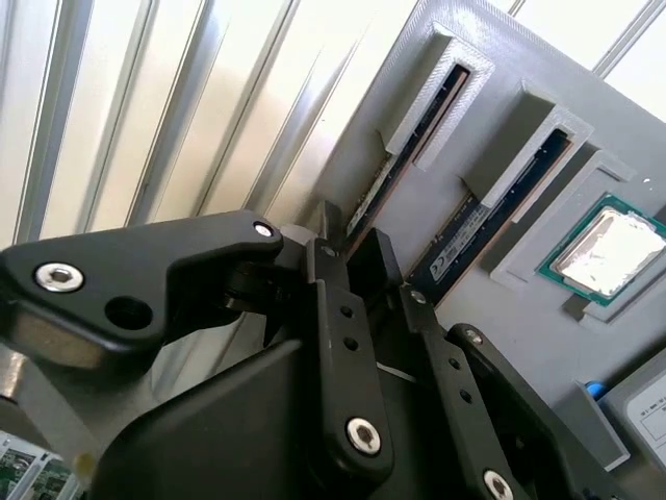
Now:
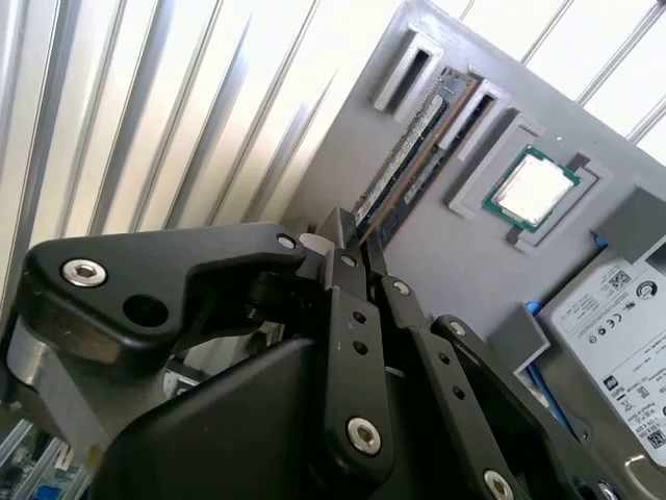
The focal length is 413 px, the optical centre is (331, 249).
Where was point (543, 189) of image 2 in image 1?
[625, 251]
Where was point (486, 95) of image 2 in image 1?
[556, 129]
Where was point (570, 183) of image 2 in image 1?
[663, 243]
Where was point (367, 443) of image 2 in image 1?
on the gripper
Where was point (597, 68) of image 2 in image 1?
out of view
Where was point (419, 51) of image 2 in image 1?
[456, 66]
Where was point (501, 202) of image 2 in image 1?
[564, 270]
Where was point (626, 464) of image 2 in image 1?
out of view
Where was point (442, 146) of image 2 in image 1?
[488, 203]
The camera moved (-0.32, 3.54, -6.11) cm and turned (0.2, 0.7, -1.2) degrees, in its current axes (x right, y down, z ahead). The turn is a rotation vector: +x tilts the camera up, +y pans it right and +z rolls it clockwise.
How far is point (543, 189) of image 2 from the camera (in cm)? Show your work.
Same point in image 1: (625, 251)
Lens distortion: small
Corrected for the turn = (625, 251) rotated by (-0.2, -0.7, 1.2) degrees = (617, 258)
Parallax in x = 617 - 543 = 74 px
Pixels from centre = 617 - 331 = 286 px
Depth = (focal length * move right - pixels from centre * move ahead) / parallax = (413 * (-0.32) - 286 * (-6.11)) / 74 = (-132.16 - (-1747.46)) / 74 = 1615.3 / 74 = 21.8 cm
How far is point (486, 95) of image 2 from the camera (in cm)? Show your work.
Same point in image 1: (556, 129)
Lens distortion: small
Corrected for the turn = (556, 129) rotated by (-0.2, -0.7, 1.2) degrees = (552, 136)
Parallax in x = 552 - 486 = 66 px
Pixels from centre = 552 - 331 = 221 px
Depth = (focal length * move right - pixels from centre * move ahead) / parallax = (413 * (-0.32) - 221 * (-6.11)) / 66 = (-132.16 - (-1350.31)) / 66 = 1218.15 / 66 = 18.5 cm
